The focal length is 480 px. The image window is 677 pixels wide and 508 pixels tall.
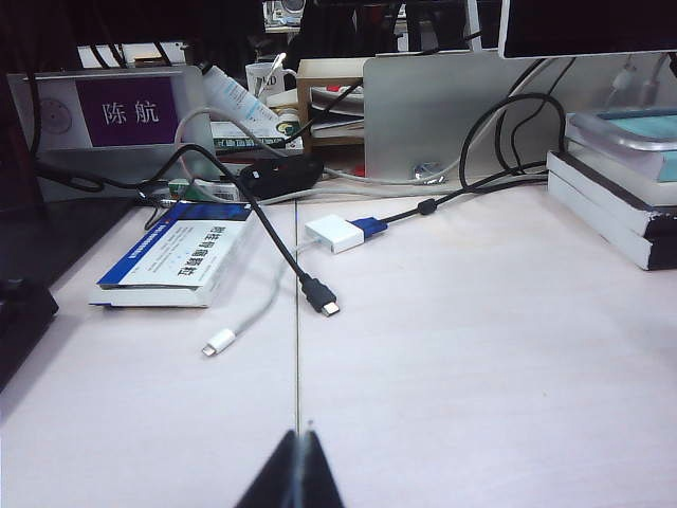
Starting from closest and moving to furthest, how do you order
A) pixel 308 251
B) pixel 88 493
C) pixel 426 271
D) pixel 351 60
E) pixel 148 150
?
1. pixel 88 493
2. pixel 426 271
3. pixel 308 251
4. pixel 148 150
5. pixel 351 60

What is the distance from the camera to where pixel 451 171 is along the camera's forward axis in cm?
67.4

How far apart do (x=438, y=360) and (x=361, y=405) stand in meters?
0.070

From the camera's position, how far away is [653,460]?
0.269 m

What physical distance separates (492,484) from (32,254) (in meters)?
0.483

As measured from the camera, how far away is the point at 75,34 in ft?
2.105

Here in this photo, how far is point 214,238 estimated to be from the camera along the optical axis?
0.490m

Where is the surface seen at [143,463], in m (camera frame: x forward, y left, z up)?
(0.282, 0.119, -0.121)

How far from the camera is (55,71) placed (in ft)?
1.975

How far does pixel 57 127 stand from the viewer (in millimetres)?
588

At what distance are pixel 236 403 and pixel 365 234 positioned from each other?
24.8 centimetres

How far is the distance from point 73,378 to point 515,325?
0.335 meters

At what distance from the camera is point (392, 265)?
473 mm

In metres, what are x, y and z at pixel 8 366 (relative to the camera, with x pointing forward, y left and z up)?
(0.350, 0.246, -0.081)

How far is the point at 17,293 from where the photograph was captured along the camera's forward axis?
1.233 ft

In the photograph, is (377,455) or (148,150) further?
(148,150)

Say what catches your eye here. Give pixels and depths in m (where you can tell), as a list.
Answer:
- blue-and-white box (181,255): 0.460 m
- white adapter (333,234): 0.506 m
- black cable plug (319,297)

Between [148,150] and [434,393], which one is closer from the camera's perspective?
[434,393]
